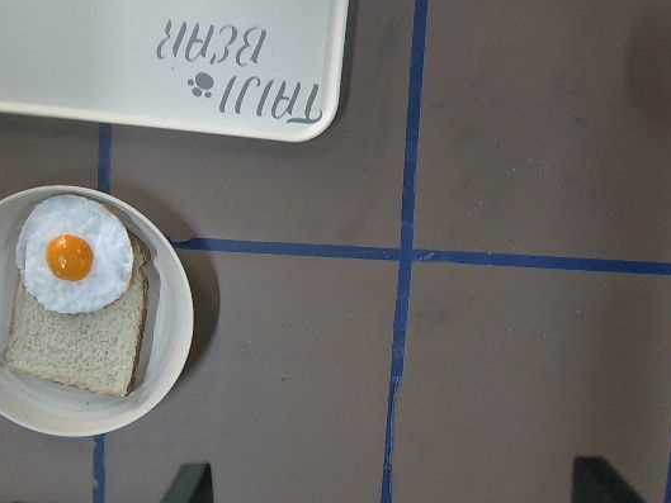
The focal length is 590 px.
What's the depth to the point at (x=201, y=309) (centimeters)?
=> 48.6 centimeters
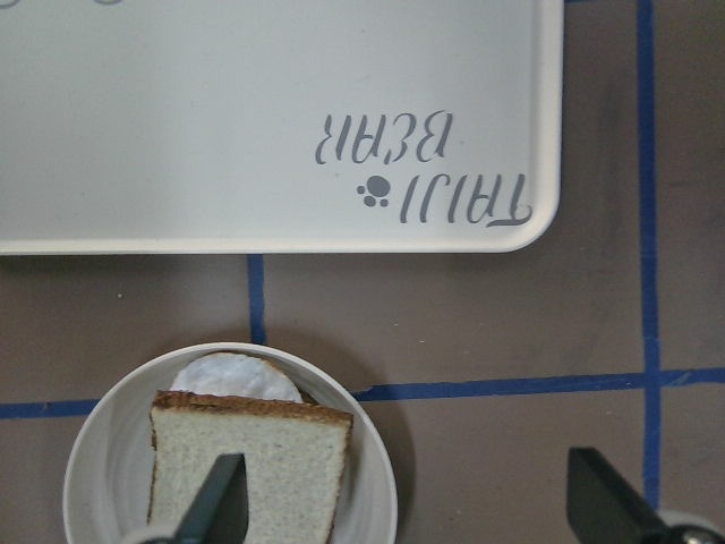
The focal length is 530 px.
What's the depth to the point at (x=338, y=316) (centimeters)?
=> 33.1 centimeters
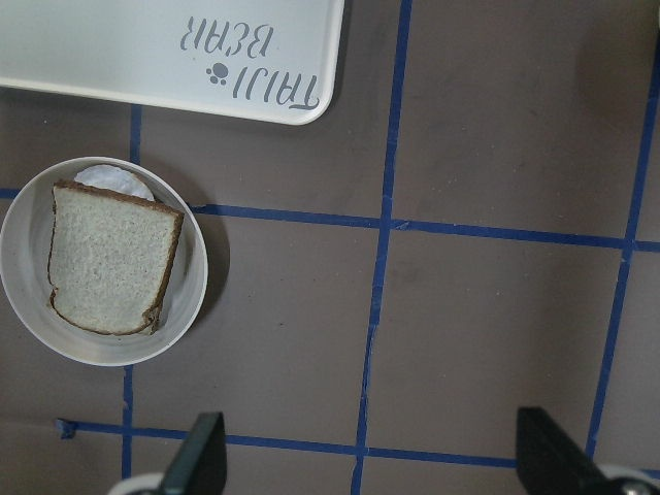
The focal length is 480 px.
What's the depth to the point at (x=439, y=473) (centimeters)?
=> 50.4 centimeters
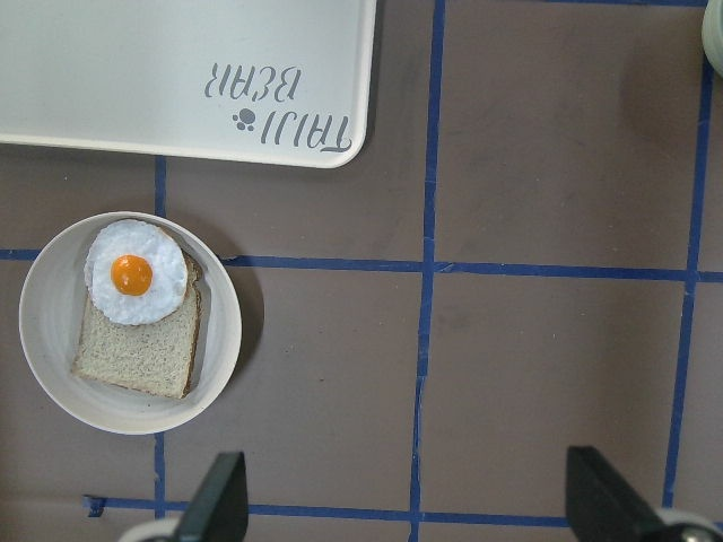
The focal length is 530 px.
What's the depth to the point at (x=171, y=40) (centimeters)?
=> 46.0 centimeters
